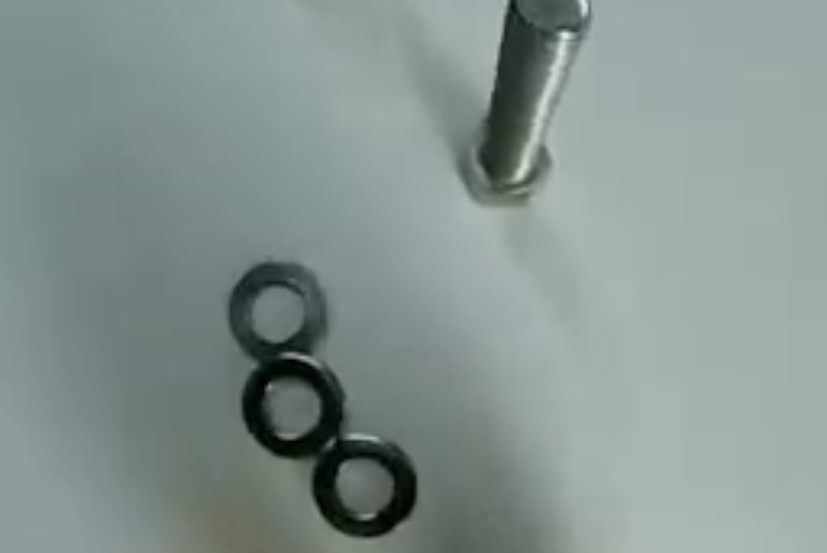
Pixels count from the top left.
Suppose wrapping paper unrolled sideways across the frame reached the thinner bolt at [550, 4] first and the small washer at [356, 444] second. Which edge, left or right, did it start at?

right

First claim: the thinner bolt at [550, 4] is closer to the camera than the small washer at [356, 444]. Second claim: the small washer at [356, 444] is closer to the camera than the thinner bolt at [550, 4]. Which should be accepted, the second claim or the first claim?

the first claim

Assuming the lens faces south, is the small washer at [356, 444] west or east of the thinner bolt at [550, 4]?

east

